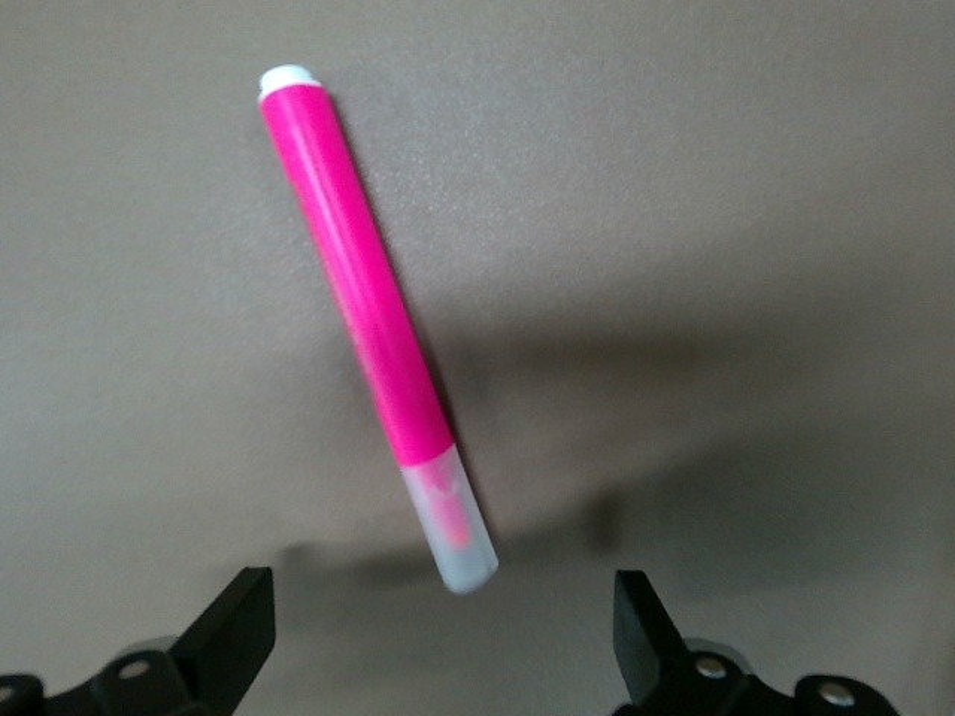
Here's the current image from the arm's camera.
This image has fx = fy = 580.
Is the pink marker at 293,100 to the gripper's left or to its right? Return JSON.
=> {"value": "left"}
